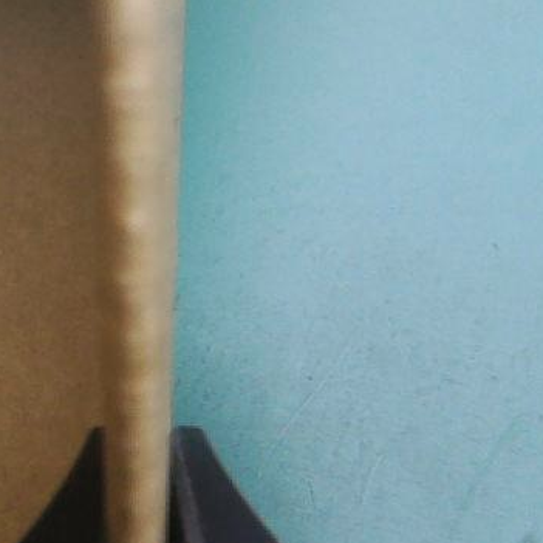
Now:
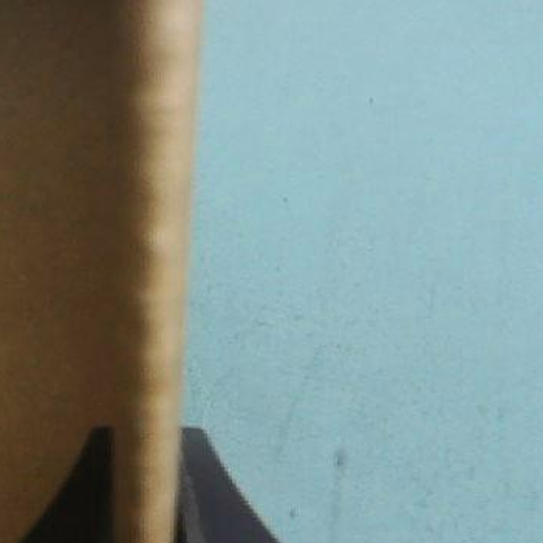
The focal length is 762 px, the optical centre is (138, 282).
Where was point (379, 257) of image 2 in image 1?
out of view
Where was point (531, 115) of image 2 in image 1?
out of view
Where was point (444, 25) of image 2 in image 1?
out of view
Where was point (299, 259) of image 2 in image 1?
[504, 313]
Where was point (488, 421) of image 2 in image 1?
out of view
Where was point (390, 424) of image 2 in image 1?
out of view
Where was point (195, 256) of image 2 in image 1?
[382, 297]
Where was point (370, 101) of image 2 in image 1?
out of view
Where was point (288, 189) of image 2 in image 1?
[499, 233]
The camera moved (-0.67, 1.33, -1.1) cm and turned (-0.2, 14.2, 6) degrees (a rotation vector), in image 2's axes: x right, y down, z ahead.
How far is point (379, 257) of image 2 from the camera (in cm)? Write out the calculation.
Match in image 1: out of view, so can't triangulate
Depth ≈ 43.3 cm
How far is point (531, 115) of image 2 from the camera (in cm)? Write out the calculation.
Match in image 1: out of view, so can't triangulate
Depth ≈ 46.9 cm
